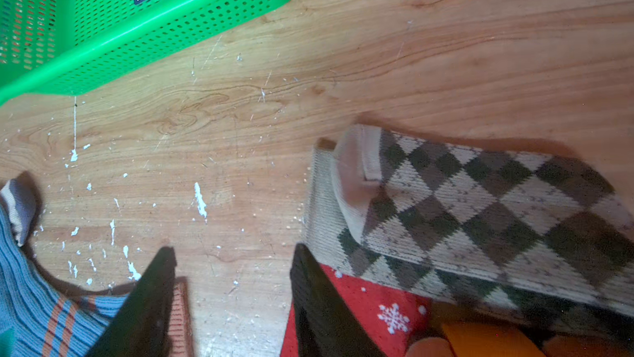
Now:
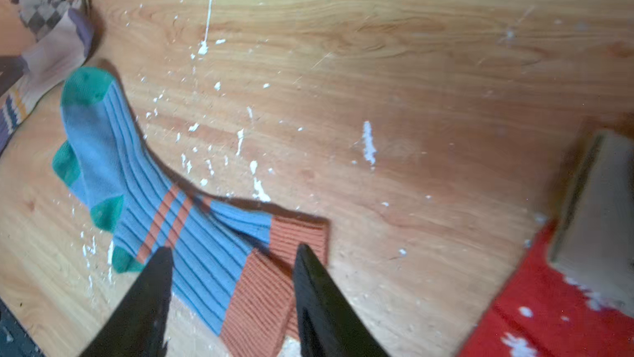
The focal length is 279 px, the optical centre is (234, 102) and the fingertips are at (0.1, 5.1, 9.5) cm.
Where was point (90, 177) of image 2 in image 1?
out of view
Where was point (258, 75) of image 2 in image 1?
[118, 168]
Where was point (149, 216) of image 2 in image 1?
[40, 338]
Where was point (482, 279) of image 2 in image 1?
[284, 282]
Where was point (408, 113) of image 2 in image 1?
[220, 168]
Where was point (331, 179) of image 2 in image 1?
[181, 240]
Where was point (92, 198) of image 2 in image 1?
out of view
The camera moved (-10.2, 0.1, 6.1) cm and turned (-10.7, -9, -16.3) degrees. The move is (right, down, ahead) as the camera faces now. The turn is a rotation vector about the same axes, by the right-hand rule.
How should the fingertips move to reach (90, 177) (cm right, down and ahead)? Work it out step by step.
In image 1: out of view, so can't triangulate
Depth ≈ 28.9 cm
Right of the camera ≈ -14.9 cm
Down from the camera ≈ 7.3 cm
From the fingertips = (right, down, depth) - fingertips = (-14.9, 7.3, 28.9) - (0.1, 5.1, 9.5) = (-15.0, 2.2, 19.4) cm
Would closing now pinch that exact spot? no
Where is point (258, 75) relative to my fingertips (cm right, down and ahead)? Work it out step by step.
In image 1: (118, 168)
Lens distortion: small
With the camera's turn undone = (118, 168) rotated by (10.7, 9, 16.3) degrees = (162, 87)
Shift in x = 162 - 258 = -96 px
Pixels from centre = 162 - 234 = -72 px
Depth = (focal length · move right - pixels from centre · move ahead) / shift = (279 · (-10.2) - (-72) · 6.1) / (-96) = (-2845.8 - (-439.2)) / (-96) = -2406.6 / (-96) = 25.1 cm
Right of the camera ≈ 2.2 cm
Down from the camera ≈ -2.2 cm
From the fingertips = (right, down, depth) - fingertips = (2.2, -2.2, 25.1) - (0.1, 5.1, 9.5) = (2.1, -7.3, 15.6) cm
Would closing now pinch that exact spot? no
